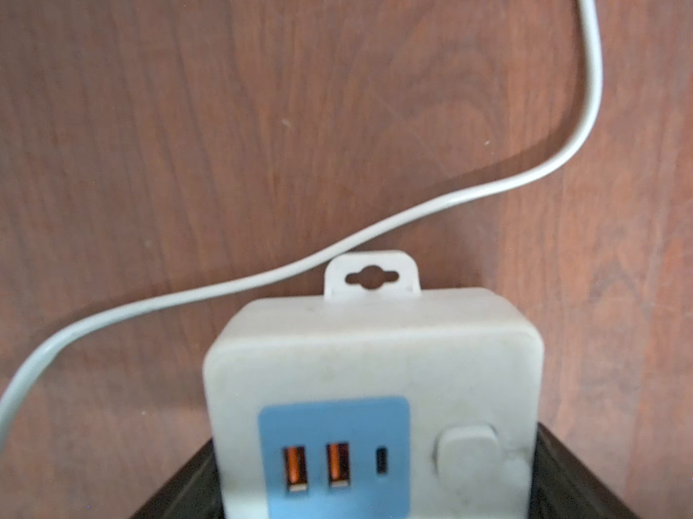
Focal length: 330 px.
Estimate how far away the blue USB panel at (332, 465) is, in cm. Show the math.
True size ~ 3.1 cm
Opposite edges: (263, 471), (410, 459)
Apparent size = sqrt((410 - 263)**2 + (471 - 459)**2) = 147 px
Distance = focal length * true size / apparent size = 330 * 3.1 / 147 = 7.0 cm
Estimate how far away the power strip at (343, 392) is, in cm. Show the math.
True size ~ 7.0 cm
Opposite edges: (205, 392), (540, 392)
Apparent size = 540 - 205 = 335 px
Distance = focal length * true size / apparent size = 330 * 7.0 / 335 = 6.9 cm
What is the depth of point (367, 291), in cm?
8.7
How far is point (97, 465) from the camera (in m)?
0.102
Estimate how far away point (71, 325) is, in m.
0.091
